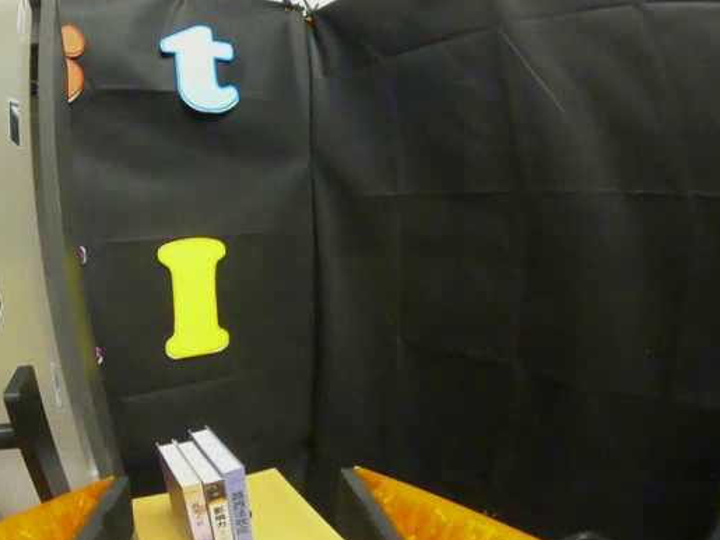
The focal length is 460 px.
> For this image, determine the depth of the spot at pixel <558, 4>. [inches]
28.1 inches
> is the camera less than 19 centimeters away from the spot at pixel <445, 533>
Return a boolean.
true
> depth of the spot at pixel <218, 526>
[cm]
49.7 centimeters
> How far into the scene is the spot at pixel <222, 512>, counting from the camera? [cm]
49.9 centimeters
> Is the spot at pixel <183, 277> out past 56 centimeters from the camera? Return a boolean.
true
